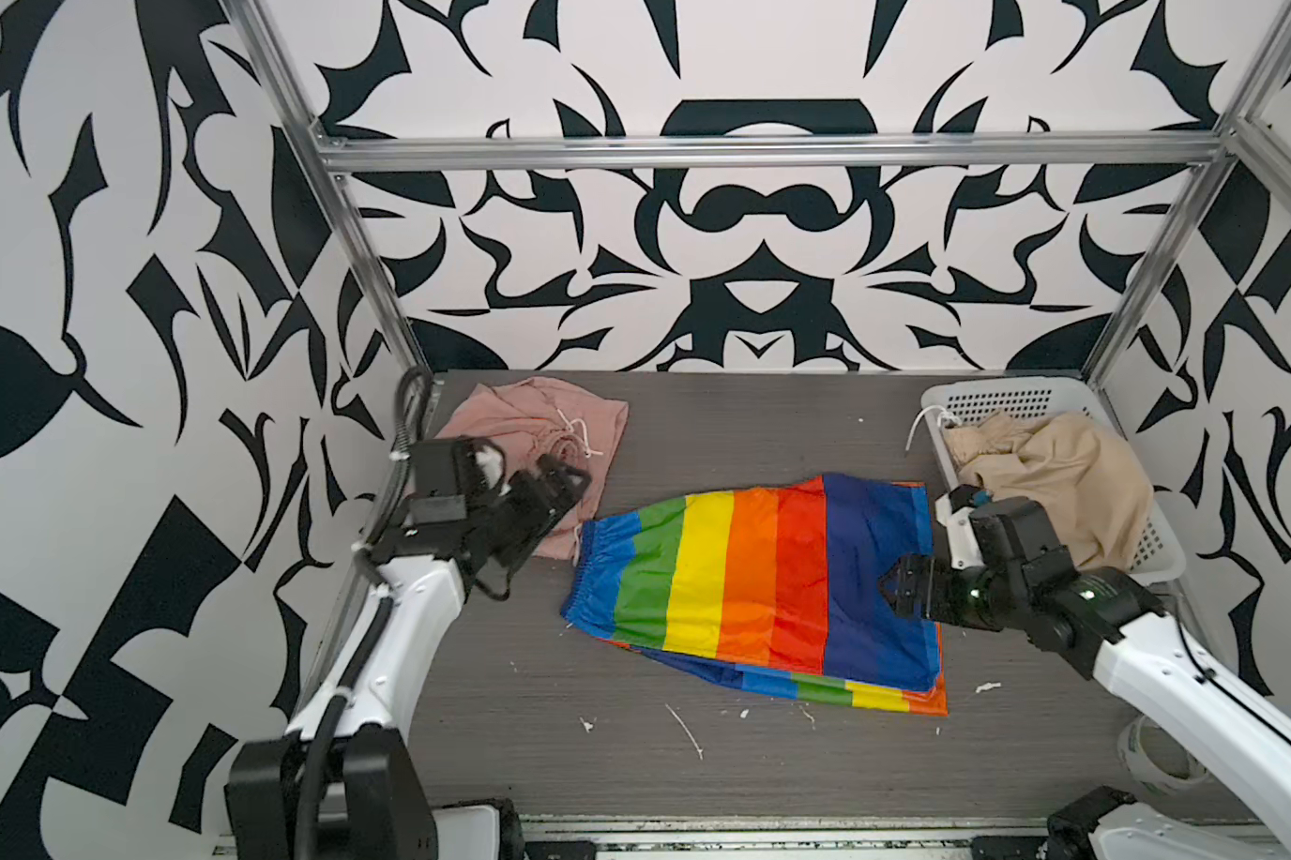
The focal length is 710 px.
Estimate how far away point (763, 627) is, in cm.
90.5
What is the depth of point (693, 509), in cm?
98.6
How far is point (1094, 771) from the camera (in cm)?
83.3
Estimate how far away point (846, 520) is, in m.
0.99
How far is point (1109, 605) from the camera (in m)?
0.56
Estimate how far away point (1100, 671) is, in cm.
55.2
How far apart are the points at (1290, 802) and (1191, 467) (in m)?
0.71
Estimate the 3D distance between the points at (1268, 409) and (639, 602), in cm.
82.5
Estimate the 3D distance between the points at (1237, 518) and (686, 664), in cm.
75.2
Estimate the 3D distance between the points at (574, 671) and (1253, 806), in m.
0.71
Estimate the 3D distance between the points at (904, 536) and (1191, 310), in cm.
54.3
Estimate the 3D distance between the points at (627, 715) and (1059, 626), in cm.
52.7
